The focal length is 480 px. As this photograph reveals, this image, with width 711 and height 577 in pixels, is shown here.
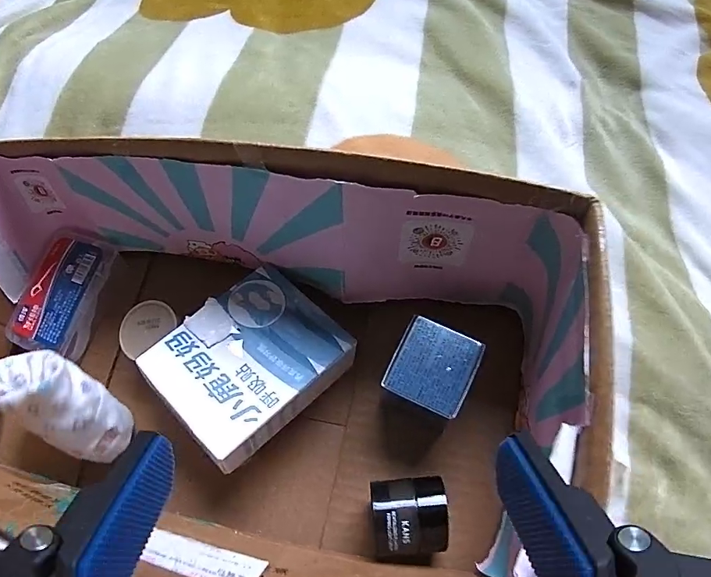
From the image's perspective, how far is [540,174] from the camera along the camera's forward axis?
289 millimetres

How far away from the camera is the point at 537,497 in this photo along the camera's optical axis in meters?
0.087

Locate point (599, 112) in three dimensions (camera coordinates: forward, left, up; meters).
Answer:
(0.320, -0.189, 0.137)

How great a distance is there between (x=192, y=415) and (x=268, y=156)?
4.38 inches

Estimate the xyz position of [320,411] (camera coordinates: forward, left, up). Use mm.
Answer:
(225, 17, -59)

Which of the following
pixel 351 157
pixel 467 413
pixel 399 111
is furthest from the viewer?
pixel 399 111

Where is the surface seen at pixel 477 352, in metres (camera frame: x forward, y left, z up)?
(0.201, -0.052, -0.027)

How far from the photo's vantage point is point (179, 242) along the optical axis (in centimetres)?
24.6

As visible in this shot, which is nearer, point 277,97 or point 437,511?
point 437,511

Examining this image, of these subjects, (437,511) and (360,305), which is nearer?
(437,511)

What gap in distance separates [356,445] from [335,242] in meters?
0.095

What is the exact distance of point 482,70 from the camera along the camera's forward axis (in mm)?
323

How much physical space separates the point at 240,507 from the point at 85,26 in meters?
0.423

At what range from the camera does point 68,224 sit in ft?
0.801

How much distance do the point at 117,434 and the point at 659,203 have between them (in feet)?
1.182

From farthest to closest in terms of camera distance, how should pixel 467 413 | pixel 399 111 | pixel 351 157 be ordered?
pixel 399 111 → pixel 467 413 → pixel 351 157

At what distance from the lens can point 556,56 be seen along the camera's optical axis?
34.1 cm

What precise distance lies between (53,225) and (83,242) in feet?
0.078

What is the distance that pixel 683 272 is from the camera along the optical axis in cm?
25.5

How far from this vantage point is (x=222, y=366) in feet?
0.671

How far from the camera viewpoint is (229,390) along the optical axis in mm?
198

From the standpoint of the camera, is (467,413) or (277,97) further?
(277,97)

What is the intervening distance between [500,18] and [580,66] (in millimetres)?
78
